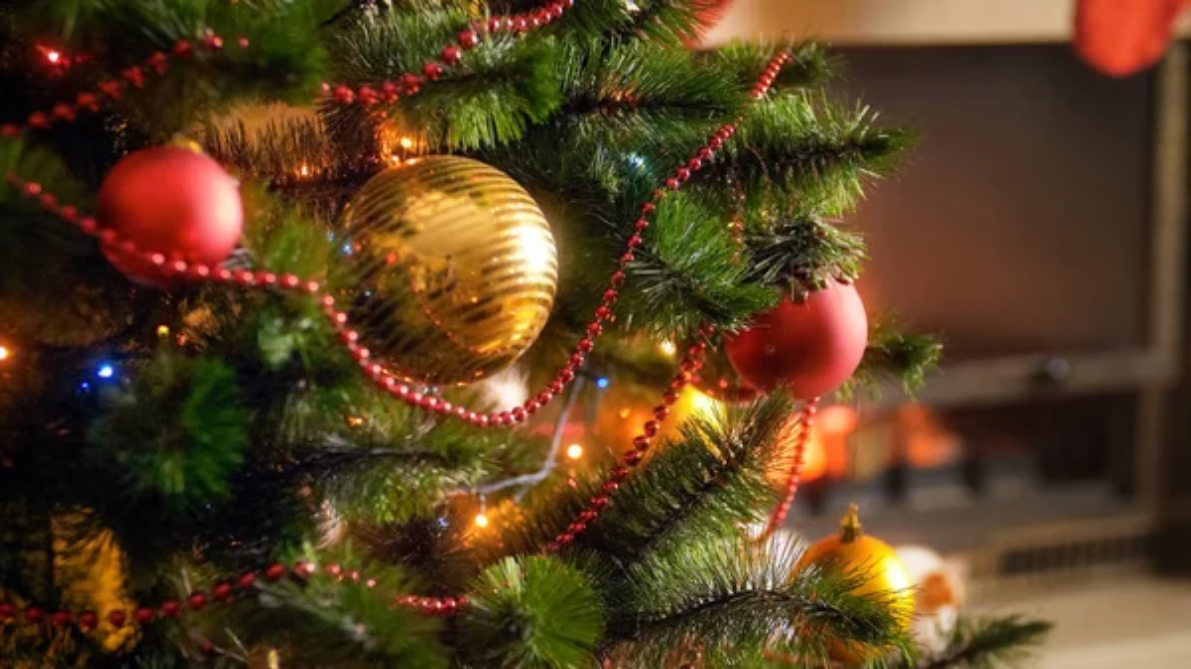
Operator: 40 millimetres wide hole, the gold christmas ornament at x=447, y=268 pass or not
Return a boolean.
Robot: false
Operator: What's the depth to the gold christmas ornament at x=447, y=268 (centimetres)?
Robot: About 71.2 centimetres.
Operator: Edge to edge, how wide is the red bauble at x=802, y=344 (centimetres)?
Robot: Best guess: 6.0 centimetres.
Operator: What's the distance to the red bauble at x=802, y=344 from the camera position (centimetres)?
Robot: I'd say 80.6 centimetres.
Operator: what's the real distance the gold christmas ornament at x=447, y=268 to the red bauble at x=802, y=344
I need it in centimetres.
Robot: Roughly 17.2 centimetres.
